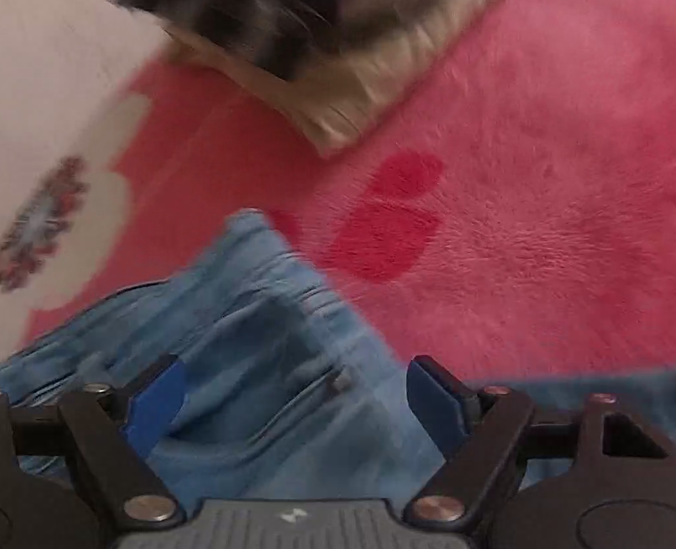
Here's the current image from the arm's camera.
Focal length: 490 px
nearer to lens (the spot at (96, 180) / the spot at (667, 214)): spot at (667, 214)
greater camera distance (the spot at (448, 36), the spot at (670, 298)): spot at (448, 36)
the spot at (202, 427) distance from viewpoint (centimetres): 20.2
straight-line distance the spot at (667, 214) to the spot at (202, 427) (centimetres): 23.6
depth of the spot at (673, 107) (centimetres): 20.9
